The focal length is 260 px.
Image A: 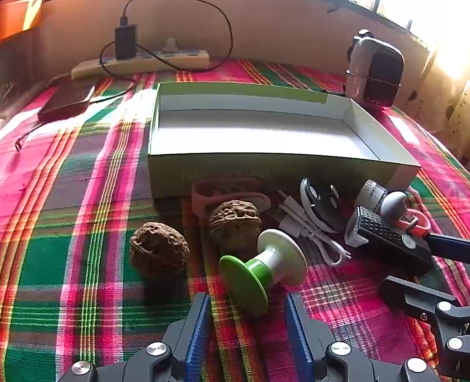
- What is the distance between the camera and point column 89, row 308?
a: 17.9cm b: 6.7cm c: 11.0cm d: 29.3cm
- c
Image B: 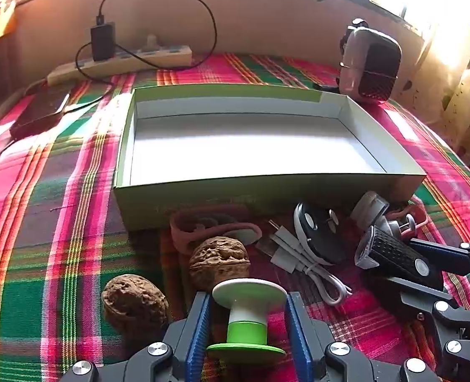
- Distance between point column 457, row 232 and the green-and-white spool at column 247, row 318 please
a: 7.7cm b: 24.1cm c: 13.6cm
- b
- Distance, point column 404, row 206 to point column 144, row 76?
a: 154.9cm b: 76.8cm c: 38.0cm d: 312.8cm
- c
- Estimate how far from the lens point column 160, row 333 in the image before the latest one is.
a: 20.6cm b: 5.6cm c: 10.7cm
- c
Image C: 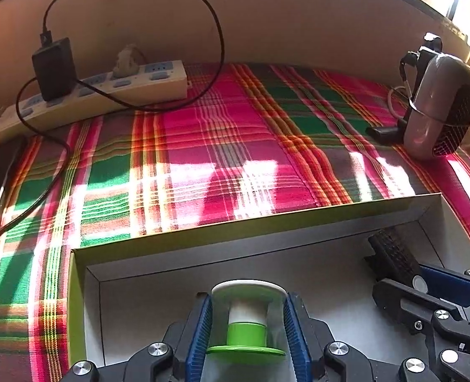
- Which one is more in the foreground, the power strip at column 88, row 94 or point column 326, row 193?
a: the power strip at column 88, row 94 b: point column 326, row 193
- b
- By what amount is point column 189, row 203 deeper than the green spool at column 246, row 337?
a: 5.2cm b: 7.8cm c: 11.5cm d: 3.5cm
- b
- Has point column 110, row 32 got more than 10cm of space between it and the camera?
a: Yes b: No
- a
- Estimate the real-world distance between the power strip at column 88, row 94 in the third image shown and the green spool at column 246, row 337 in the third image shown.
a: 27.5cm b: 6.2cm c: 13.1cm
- a
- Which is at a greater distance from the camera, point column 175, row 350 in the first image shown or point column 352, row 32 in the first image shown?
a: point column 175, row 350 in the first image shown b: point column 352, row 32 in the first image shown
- b
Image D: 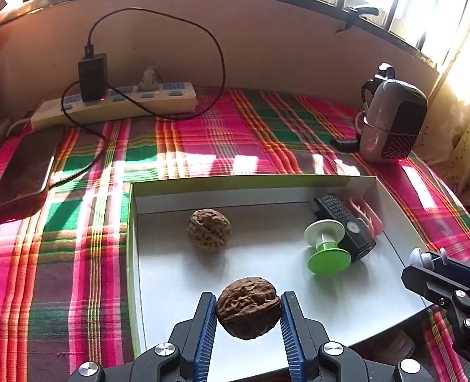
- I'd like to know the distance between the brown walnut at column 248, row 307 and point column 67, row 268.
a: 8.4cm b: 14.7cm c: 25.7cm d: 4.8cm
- b
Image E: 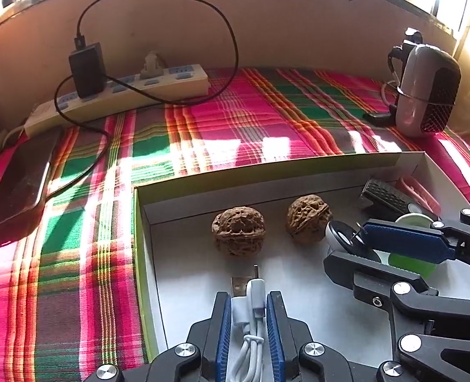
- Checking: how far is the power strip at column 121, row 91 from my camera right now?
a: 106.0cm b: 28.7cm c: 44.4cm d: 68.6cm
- b
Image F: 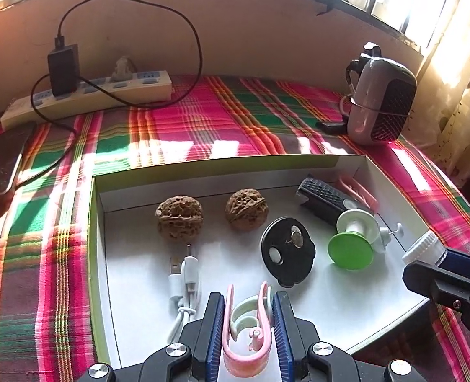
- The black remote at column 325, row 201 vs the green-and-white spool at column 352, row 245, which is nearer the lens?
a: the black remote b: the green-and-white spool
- b
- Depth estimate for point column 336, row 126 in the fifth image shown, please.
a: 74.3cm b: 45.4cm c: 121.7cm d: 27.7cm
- d
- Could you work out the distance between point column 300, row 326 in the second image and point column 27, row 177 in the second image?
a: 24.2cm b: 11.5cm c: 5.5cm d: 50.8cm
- a
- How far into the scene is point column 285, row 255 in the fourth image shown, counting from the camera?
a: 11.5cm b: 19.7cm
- b
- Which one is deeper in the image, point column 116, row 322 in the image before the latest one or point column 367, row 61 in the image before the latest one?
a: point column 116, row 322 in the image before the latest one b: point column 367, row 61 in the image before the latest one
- b
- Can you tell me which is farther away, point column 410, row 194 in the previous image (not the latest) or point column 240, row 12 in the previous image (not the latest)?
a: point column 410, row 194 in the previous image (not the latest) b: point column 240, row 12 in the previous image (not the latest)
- b
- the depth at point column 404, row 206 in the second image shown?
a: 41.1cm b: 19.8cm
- b
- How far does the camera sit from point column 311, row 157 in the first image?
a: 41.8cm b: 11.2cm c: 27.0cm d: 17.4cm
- d
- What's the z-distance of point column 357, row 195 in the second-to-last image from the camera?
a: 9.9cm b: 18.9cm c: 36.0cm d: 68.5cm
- b
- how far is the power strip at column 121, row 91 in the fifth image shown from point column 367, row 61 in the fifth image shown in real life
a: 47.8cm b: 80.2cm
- a
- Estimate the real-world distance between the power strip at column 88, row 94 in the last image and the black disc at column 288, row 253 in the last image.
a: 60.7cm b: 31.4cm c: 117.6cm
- b
